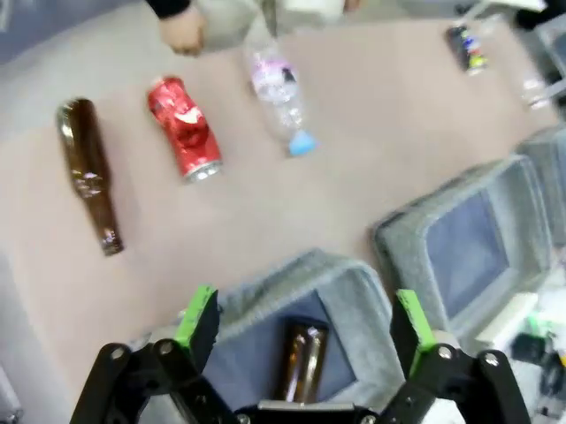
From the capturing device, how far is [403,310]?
0.390 ft

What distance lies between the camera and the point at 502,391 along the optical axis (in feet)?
0.218

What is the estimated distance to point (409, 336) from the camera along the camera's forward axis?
10.8 centimetres

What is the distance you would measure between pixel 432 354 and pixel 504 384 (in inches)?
1.06

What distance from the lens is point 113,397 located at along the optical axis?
0.074 meters

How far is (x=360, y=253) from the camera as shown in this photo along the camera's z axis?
0.417 meters

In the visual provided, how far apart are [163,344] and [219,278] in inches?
10.41

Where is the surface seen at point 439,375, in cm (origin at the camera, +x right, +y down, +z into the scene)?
(5.0, 4.8, 8.1)

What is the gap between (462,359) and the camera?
0.282 ft

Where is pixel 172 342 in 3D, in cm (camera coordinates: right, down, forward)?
(-3.4, 4.0, 9.6)

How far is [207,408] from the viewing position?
7.5cm

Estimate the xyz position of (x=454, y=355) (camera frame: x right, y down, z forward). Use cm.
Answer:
(5.8, 4.5, 8.7)

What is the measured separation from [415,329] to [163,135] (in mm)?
353

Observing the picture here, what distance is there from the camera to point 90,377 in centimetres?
7.8

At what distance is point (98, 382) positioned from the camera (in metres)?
0.076
